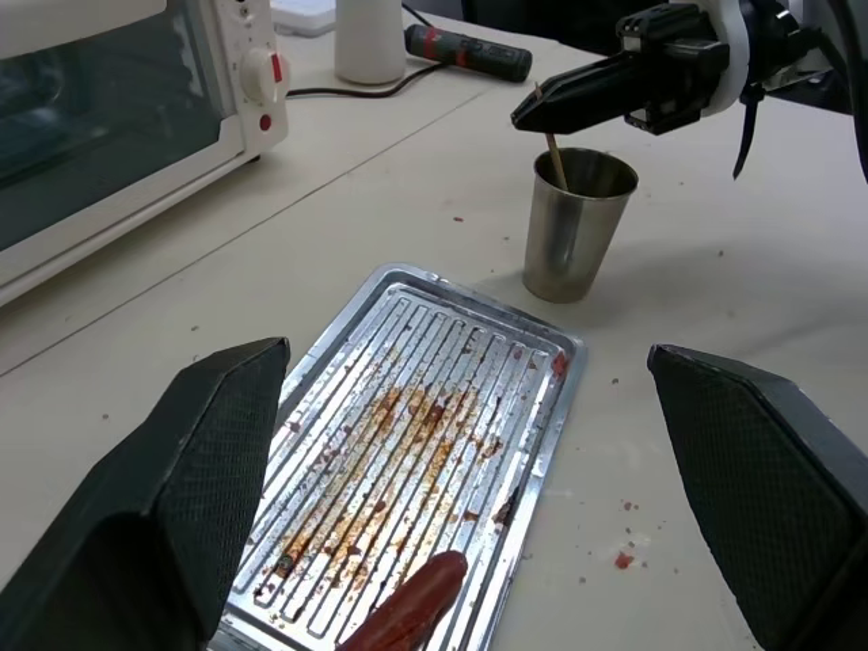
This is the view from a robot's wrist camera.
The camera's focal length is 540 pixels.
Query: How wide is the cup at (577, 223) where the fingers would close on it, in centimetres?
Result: 5.2cm
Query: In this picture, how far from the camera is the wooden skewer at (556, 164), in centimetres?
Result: 32.1cm
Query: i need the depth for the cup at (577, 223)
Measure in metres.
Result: 0.305m
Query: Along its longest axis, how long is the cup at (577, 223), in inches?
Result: 3.7in
